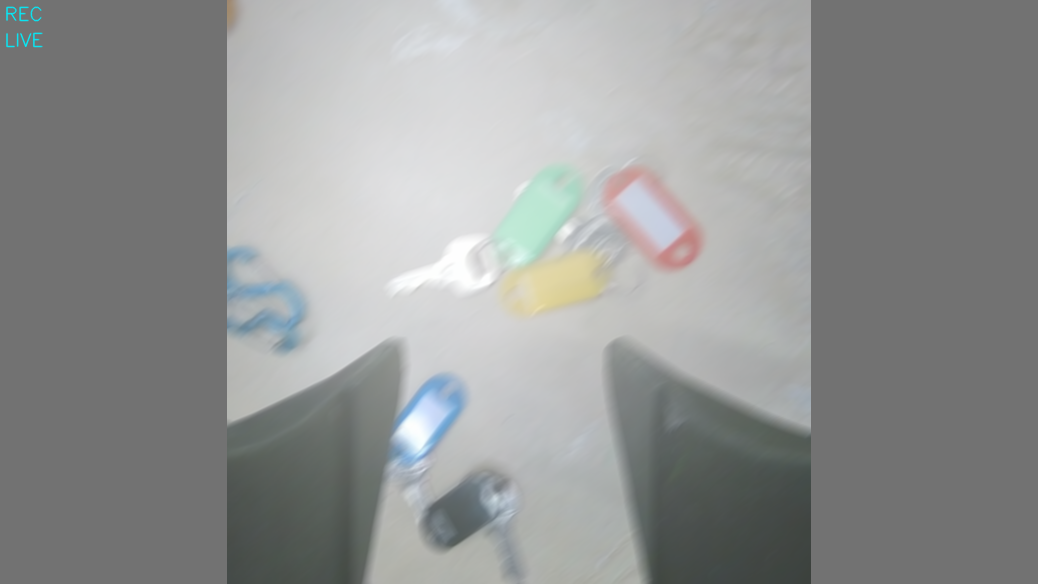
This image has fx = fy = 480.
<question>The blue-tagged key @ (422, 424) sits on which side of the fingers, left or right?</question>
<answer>Confirmed: left.</answer>
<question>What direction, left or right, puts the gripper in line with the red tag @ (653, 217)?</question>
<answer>My answer: right.</answer>
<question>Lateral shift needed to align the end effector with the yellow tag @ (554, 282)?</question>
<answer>Roughly 2.2 cm to the right.</answer>
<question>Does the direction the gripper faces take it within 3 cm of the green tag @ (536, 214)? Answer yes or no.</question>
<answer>yes</answer>
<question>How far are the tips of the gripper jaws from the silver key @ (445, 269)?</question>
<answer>It measures 8.1 cm.</answer>
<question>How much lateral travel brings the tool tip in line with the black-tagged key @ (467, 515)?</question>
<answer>Should be 1.8 cm to the left.</answer>
